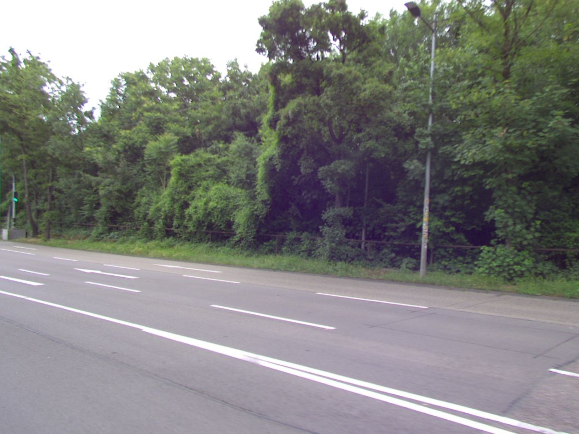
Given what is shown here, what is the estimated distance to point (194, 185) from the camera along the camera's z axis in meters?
25.3

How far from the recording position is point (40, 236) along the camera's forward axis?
131 ft

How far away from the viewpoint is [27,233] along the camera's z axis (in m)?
42.9

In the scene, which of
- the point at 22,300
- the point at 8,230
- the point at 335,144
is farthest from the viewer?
the point at 8,230

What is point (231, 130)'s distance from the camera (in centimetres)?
2944

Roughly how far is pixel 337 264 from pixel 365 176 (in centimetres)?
408

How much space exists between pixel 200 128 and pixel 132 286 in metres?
20.7

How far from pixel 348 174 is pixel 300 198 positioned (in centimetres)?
657

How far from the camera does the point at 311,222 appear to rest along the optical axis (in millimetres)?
20163

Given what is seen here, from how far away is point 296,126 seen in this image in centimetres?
1563

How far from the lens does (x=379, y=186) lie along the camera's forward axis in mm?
17815

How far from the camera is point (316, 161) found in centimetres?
1694

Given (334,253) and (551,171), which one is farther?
(334,253)

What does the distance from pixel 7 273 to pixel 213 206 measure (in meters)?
9.91

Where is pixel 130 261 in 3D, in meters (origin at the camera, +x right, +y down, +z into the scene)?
(-6.92, 1.88, 20.44)

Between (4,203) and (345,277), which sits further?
(4,203)

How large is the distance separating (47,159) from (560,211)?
40.9m

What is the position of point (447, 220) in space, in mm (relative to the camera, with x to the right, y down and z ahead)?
(5138, 95, 14650)

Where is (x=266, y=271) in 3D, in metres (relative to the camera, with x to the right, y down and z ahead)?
(-0.82, 1.88, 16.42)

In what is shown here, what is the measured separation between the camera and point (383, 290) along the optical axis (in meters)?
11.2

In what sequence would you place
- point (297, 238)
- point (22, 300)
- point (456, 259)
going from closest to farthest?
point (22, 300) → point (456, 259) → point (297, 238)

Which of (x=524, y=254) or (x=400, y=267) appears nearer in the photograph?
(x=524, y=254)

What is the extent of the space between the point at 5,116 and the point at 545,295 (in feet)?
137
